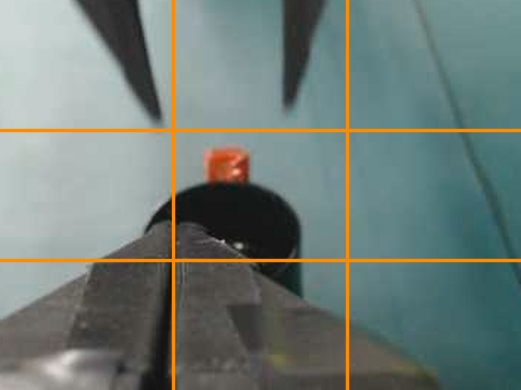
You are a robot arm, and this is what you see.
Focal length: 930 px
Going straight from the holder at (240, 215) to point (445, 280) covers 11 cm.
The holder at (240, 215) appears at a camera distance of 45 cm.
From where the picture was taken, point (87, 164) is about 56 cm away.
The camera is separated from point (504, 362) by 43 cm.
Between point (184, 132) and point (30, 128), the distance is 10 cm.
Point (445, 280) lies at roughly 47 cm from the camera.
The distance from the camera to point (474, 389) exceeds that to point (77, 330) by 34 cm.
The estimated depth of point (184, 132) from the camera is 58 cm.
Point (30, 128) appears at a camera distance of 59 cm.
